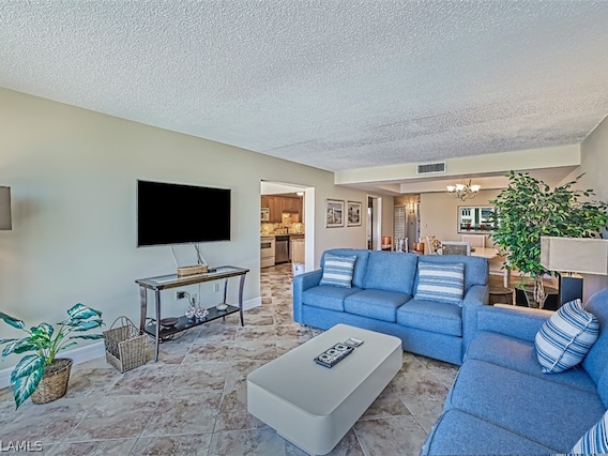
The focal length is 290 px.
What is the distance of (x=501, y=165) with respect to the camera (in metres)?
4.47

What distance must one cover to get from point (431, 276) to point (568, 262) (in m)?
1.18

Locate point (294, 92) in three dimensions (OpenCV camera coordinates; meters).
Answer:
(-0.07, -1.13, 2.45)

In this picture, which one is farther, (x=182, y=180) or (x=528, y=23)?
(x=182, y=180)

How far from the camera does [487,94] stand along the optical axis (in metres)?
2.45

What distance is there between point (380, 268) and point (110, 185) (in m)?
3.17

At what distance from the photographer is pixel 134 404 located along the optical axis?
7.27 feet

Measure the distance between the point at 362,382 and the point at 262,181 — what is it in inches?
139

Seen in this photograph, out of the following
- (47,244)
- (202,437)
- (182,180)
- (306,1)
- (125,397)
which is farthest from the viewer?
(182,180)

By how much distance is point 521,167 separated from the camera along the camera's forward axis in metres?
4.31

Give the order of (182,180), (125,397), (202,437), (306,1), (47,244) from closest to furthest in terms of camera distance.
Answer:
(306,1) → (202,437) → (125,397) → (47,244) → (182,180)

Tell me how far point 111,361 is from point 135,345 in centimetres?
31

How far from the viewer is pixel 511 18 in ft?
4.97

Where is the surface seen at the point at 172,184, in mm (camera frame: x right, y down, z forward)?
(-1503, -500, 3416)

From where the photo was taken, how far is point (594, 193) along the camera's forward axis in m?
3.22

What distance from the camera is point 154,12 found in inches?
60.0

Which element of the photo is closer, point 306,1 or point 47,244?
point 306,1

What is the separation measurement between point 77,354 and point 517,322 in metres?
3.85

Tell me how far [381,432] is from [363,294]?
1606 mm

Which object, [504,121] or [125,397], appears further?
[504,121]

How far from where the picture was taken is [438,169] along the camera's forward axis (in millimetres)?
5015

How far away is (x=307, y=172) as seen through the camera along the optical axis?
5714mm

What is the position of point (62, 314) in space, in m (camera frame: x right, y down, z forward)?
(-2.26, 0.81, 2.81)
